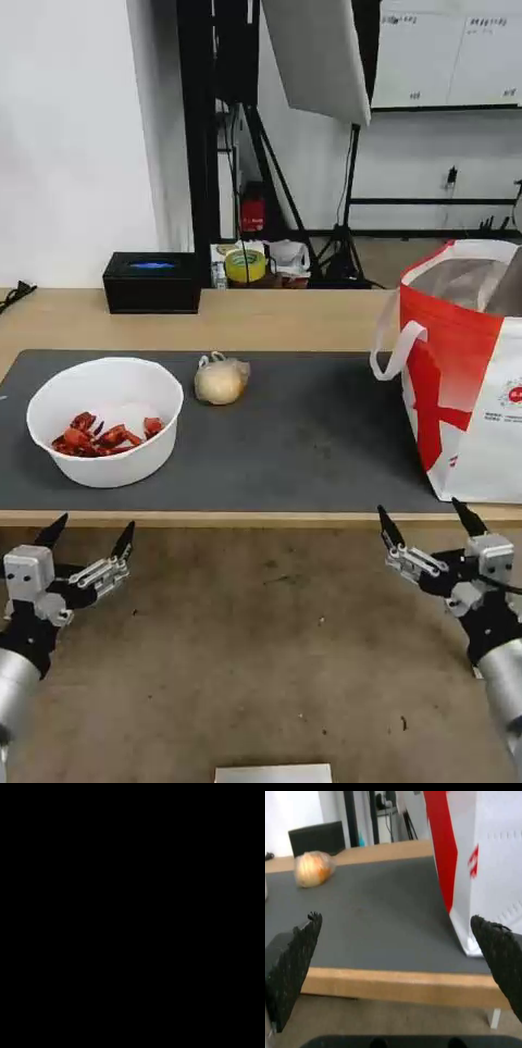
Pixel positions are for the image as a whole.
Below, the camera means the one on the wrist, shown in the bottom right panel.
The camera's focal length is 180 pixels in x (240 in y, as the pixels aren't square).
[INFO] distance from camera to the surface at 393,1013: 1095 mm
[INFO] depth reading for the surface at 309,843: 715 mm
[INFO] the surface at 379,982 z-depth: 219 mm
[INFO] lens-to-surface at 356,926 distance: 288 mm
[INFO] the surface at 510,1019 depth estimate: 1006 mm
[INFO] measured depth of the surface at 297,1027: 1084 mm
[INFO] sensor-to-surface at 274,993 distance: 69 mm
